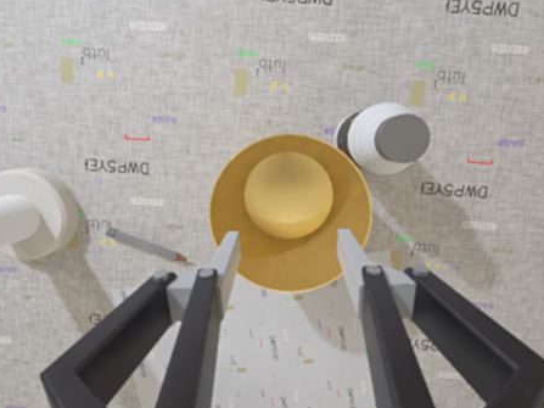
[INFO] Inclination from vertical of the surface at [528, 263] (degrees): 90
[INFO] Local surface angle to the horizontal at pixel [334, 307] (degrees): 0
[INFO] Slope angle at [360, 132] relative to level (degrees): 60
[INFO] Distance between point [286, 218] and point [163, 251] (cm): 12.8
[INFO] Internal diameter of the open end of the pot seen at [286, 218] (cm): 11.6
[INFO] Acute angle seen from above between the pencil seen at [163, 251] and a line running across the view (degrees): 20
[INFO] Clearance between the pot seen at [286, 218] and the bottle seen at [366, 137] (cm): 0.5
